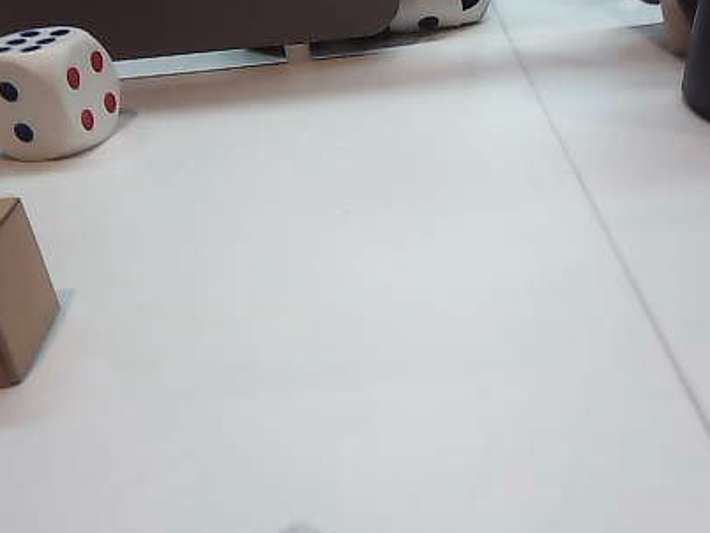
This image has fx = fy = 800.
Input: Find the real distance, not the image one, between the spot at (184, 209) and the spot at (558, 341).
Output: 26.6 centimetres
Input: Judging from the image, how far is the spot at (27, 244) from the spot at (255, 366)?
Output: 13.3 centimetres
Input: Need depth of the spot at (663, 179) from the camera.
Output: 47.7 centimetres
Input: Quick one: the spot at (274, 510) nearer the lens than the spot at (27, 244)? Reply YES or NO.
Output: YES
Input: What's nearer the camera in this picture, the spot at (184, 209) or the spot at (558, 341)?
Output: The spot at (558, 341)
Input: Which is nearer in depth, the spot at (514, 152) or the spot at (255, 366)?
Output: The spot at (255, 366)
Input: How far are the spot at (274, 510) and the spot at (663, 179) from each other?
Output: 31.2 centimetres
